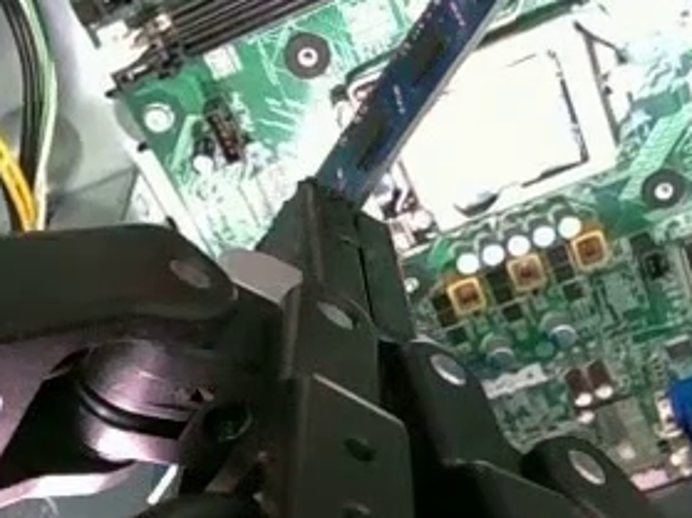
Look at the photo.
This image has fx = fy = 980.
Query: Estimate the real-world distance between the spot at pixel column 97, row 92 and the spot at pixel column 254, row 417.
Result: approximately 187mm
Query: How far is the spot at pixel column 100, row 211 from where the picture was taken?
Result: approximately 287mm
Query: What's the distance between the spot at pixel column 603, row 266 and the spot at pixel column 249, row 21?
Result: approximately 125mm
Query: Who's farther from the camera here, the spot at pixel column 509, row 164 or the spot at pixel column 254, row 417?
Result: the spot at pixel column 509, row 164
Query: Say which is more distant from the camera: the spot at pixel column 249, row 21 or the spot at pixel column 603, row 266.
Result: the spot at pixel column 603, row 266
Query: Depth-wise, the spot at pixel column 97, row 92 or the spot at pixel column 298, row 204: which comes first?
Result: the spot at pixel column 298, row 204
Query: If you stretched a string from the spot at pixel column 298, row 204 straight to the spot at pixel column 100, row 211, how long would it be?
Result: approximately 145mm
